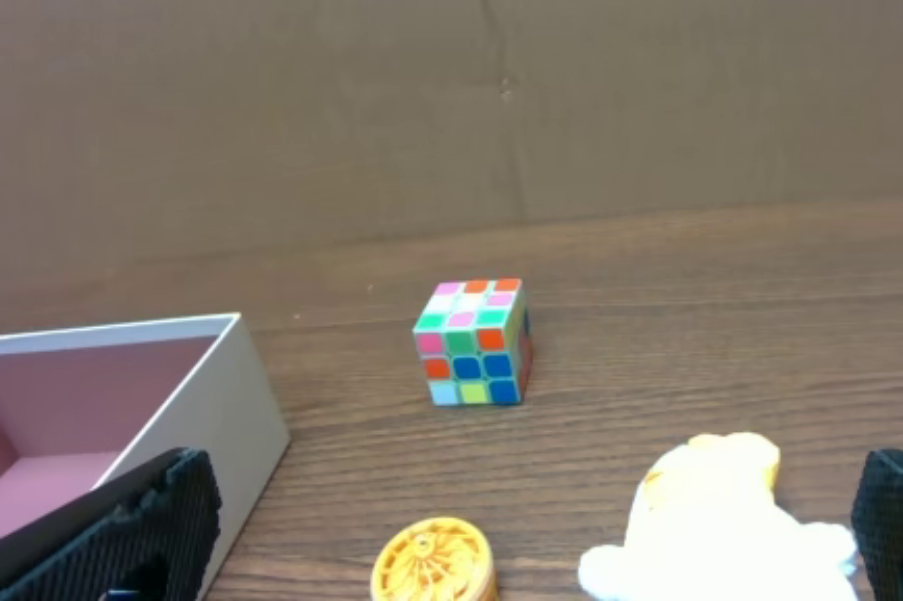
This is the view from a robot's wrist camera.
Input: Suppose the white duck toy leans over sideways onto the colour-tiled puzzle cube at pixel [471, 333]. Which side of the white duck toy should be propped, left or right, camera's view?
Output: left
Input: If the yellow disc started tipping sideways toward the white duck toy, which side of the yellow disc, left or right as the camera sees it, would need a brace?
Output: right
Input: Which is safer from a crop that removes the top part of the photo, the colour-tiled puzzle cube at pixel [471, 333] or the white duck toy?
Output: the white duck toy
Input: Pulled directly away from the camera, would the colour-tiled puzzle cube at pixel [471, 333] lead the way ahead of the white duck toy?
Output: yes
